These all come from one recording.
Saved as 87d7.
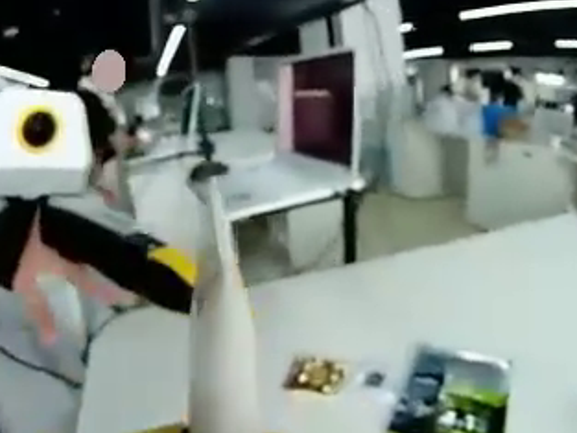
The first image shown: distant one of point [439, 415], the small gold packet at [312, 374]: The small gold packet at [312, 374].
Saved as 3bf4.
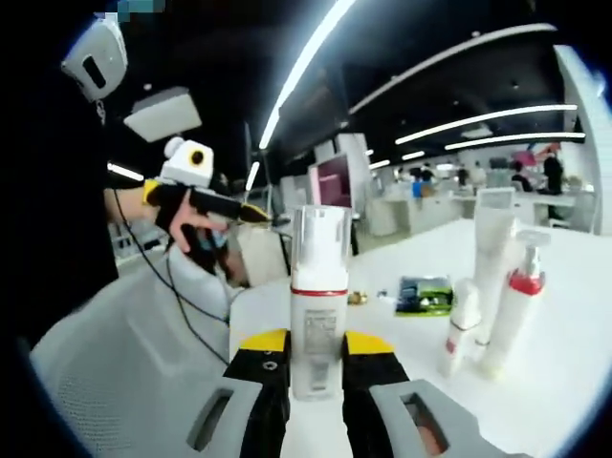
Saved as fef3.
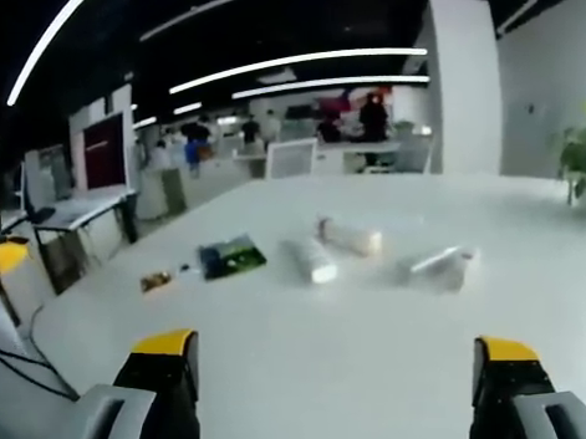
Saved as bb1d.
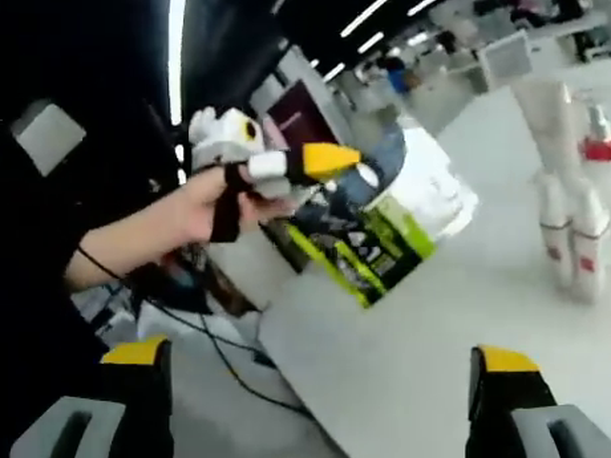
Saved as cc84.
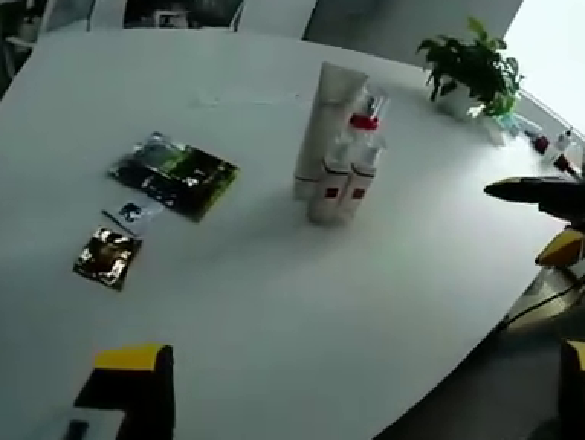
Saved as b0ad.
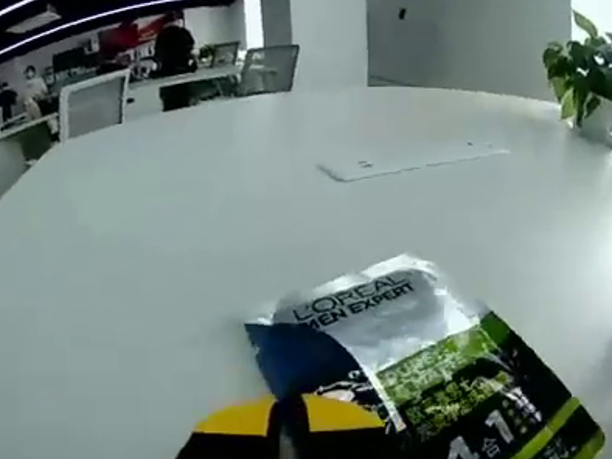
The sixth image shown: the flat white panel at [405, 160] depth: 34.7cm.
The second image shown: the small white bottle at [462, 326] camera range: 14.1cm.
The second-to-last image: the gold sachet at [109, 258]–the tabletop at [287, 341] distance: 19.8cm.
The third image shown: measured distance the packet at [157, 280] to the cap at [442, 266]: 49.6cm.
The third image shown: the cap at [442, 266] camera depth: 35.8cm.
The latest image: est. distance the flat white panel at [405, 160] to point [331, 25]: 258.7cm.
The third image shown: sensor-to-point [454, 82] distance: 212.1cm.
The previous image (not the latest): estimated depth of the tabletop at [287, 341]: 28.5cm.
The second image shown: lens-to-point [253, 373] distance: 6.5cm.
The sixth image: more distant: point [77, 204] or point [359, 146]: Point [359, 146].
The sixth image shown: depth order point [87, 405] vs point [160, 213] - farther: Point [160, 213].
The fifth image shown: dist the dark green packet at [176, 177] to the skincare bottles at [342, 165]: 21.5cm.
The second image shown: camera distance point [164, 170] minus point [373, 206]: -353.2cm.
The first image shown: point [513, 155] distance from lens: 242.3cm.
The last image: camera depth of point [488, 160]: 36.2cm.
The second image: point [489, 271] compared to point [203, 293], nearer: Point [489, 271].
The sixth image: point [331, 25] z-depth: 235.3cm.
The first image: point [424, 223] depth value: 307.9cm.
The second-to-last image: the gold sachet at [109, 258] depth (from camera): 29.4cm.
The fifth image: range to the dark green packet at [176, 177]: 40.2cm.
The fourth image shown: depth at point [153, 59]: 234.5cm.
